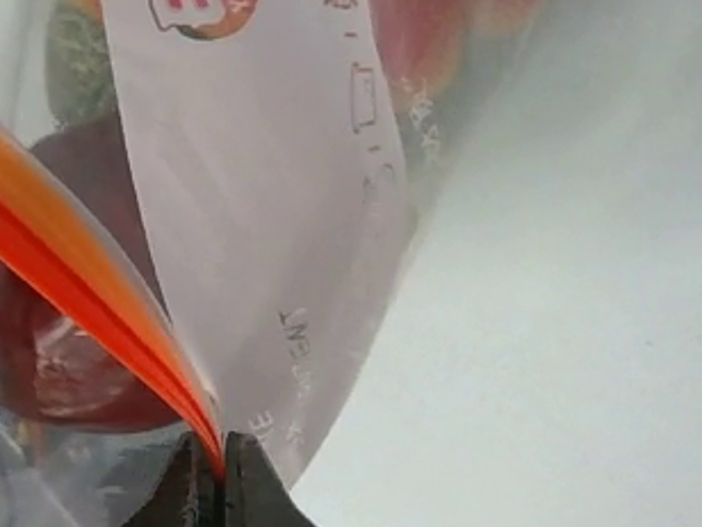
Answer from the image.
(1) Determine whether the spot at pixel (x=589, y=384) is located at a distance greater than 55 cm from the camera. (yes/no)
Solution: no
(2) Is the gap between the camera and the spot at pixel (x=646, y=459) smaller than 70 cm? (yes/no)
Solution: yes
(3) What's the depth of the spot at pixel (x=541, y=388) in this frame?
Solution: 31.6 cm
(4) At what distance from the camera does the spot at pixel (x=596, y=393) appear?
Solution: 30.4 cm
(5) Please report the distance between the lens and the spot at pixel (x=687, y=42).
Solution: 26.1 cm
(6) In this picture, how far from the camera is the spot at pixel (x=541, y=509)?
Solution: 32.9 cm
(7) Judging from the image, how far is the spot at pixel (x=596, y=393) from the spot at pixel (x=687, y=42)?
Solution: 11.2 cm
